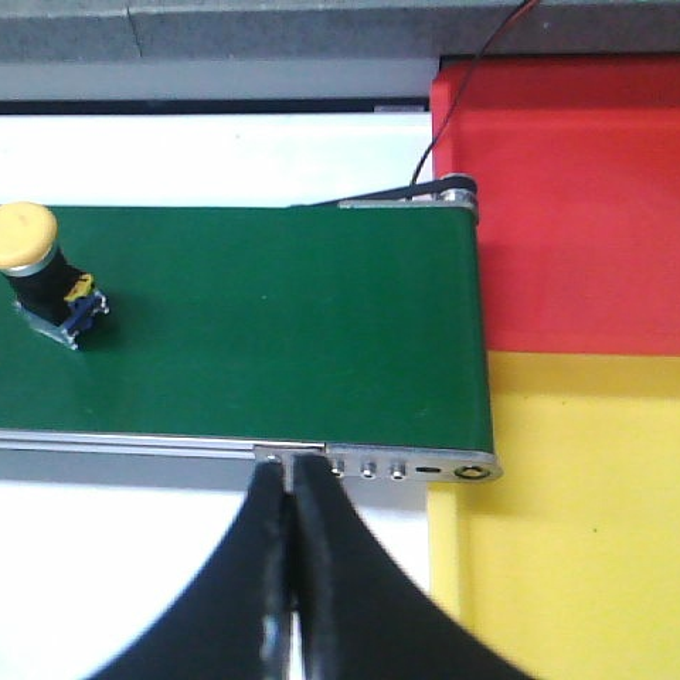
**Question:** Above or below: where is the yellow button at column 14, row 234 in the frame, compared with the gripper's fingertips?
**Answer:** above

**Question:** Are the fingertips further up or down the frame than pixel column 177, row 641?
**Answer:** up

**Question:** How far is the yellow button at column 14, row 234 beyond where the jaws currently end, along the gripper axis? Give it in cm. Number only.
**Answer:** 20.6

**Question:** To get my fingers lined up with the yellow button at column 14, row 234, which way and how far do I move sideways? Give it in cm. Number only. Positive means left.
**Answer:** 12.5

